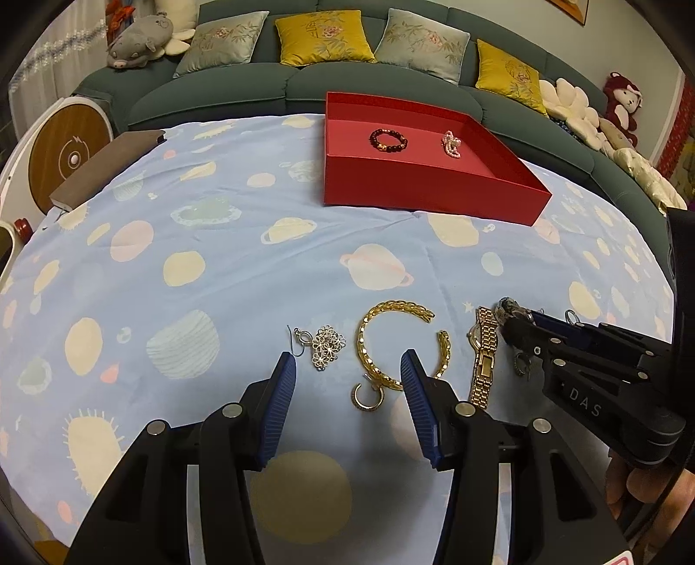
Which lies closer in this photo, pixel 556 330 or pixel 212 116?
pixel 556 330

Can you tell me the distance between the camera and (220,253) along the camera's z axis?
0.611 ft

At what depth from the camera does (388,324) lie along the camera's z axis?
6.57 inches

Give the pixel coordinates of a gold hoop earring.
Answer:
[369,396]

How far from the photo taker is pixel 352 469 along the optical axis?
0.379 ft

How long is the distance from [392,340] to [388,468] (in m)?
0.08

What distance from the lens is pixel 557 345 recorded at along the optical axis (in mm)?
113

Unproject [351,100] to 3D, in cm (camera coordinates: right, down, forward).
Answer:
(0.4, -28.9, 33.3)

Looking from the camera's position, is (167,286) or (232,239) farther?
(232,239)

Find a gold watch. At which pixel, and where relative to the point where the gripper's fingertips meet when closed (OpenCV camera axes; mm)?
(484, 357), offset (89, 8, 27)

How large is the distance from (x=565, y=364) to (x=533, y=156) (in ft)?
3.66

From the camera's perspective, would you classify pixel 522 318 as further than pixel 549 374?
Yes

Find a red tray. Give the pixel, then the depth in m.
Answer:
(417,187), 0.214 m

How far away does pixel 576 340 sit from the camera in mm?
130

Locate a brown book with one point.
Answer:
(104,170)

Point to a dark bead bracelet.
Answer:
(388,140)

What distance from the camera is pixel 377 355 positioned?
154 mm

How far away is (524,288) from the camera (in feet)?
0.65

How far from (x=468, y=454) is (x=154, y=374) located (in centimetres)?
16.5

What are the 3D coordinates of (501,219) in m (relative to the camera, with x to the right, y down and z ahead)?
(0.162, -0.077, 0.246)

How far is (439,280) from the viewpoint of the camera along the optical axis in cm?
19.2

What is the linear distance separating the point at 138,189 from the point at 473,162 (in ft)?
1.47

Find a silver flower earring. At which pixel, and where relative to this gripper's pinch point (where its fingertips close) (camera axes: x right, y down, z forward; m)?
[325,346], offset (-0.013, -0.004, 0.023)
